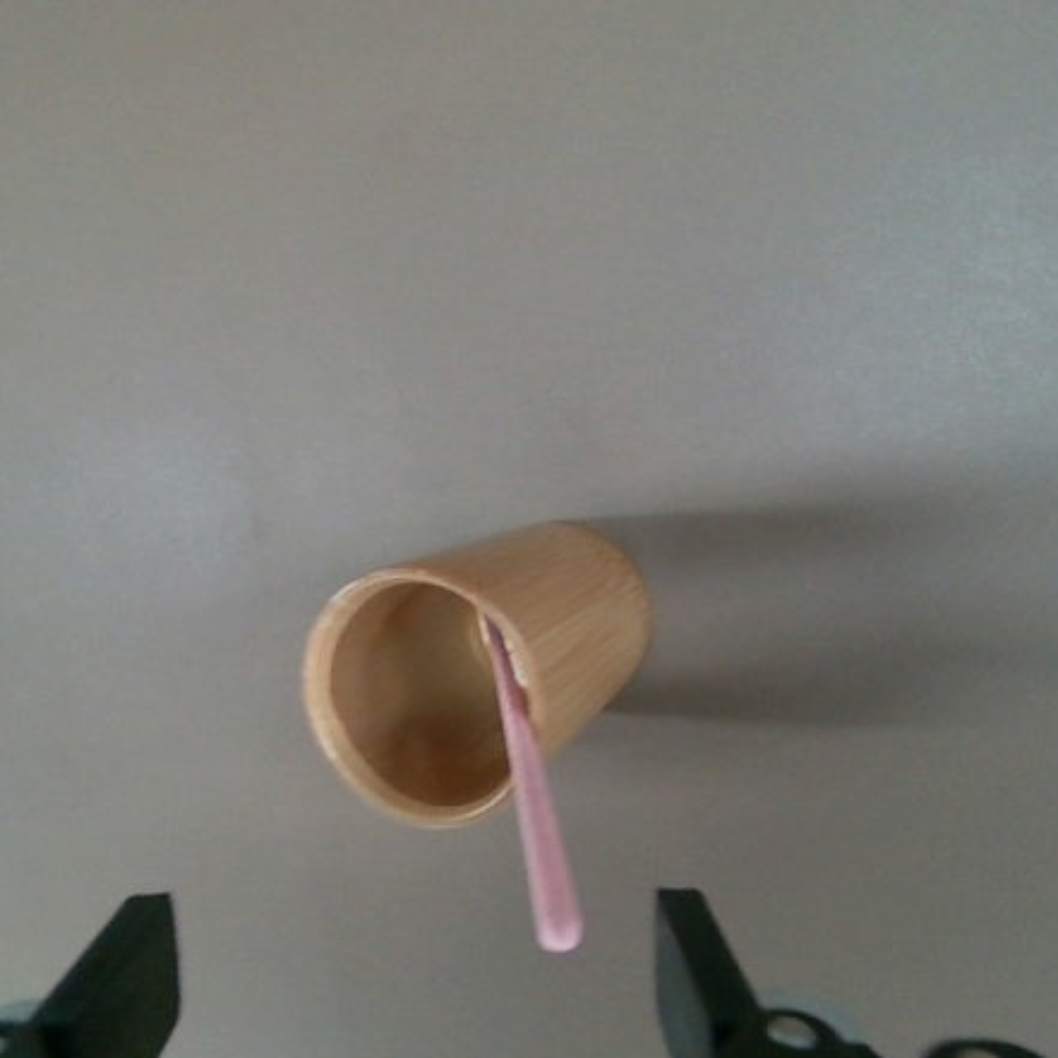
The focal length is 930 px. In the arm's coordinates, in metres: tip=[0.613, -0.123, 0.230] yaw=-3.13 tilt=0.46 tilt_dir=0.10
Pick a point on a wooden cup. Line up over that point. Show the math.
Wooden cup: pixel (399, 665)
Spot straight below the gripper: (700, 645)
Offset right in the image ≈ -0.095 m
Offset up in the image ≈ 0.000 m
Image right, in the arm's axes = (cos(yaw), sin(yaw)) = (cos(-3.13), sin(-3.13)) = (-1.000, -0.012)
Image up, in the arm's axes = (-sin(yaw), cos(yaw)) = (0.012, -1.000)
Move = offset right · image right + offset up · image up = -0.095 · (-1.000, -0.012) + 0.000 · (0.012, -1.000) = (0.095, 0.001) m
New position = tip + move = (0.613, -0.123) + (0.095, 0.001) = (0.708, -0.122) m
Distance to move = √(0.095² + 0.001²) = 0.095 m
Lined up before the move (within 0.02 m)? 0.095 ≥ 0.02, so no
